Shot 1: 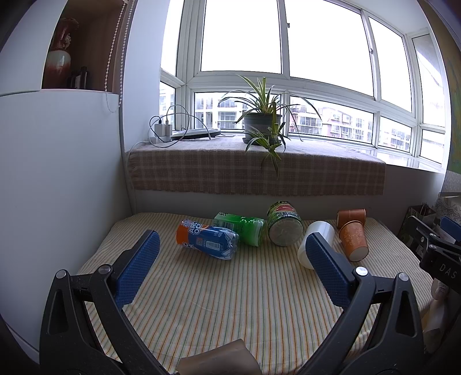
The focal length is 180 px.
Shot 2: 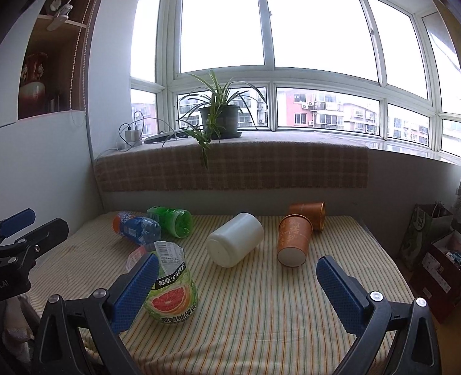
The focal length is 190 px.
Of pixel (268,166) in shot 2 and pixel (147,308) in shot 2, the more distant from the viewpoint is pixel (268,166) in shot 2.
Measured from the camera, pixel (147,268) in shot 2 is 9.0 cm away.
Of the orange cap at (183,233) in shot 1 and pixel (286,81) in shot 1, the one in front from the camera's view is the orange cap at (183,233) in shot 1.
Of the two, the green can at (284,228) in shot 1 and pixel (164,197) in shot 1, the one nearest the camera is the green can at (284,228) in shot 1.
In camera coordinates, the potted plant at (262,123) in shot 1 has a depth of 58.7 cm.
